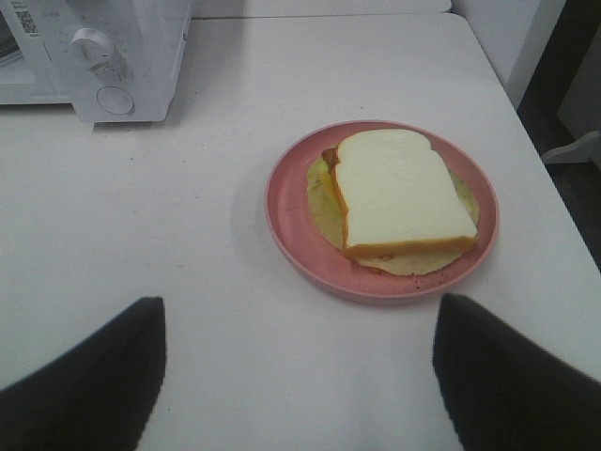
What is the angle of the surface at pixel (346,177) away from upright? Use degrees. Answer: 88
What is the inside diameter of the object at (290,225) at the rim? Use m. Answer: 0.195
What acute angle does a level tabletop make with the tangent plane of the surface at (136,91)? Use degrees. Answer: 89
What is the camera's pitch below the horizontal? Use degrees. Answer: 53
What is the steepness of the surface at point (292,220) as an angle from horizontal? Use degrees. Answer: 1
